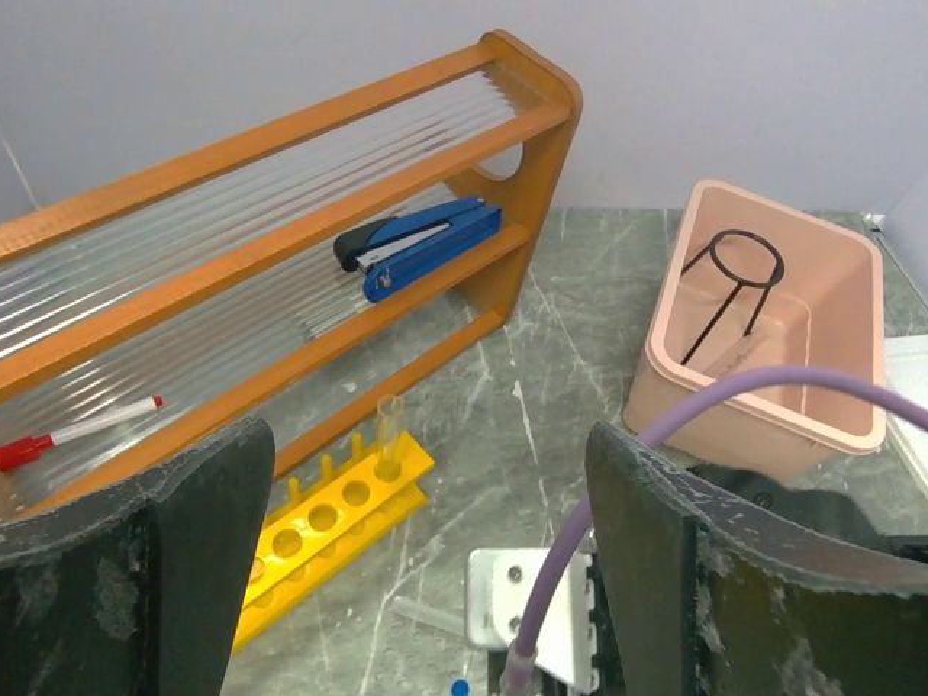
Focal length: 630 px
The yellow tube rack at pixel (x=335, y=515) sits 48.9 centimetres from the camera.
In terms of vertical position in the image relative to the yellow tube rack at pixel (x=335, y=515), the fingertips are further up.
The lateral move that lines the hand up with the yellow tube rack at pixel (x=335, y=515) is 8.9 centimetres left.
